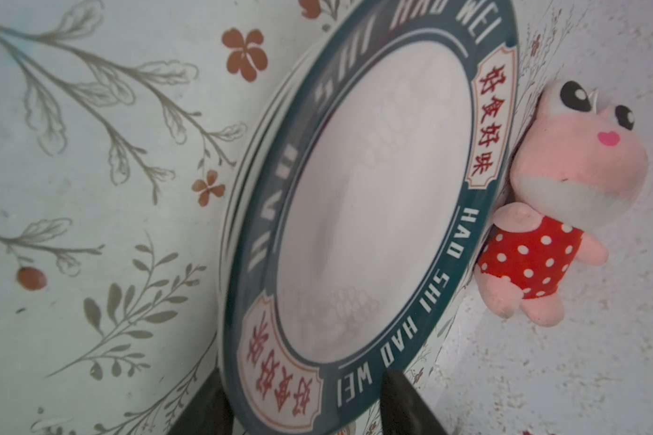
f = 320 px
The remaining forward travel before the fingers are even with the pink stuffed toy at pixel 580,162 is 18.1 cm.
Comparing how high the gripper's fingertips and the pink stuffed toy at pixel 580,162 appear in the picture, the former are lower.
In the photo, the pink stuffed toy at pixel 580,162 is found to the right of the gripper.
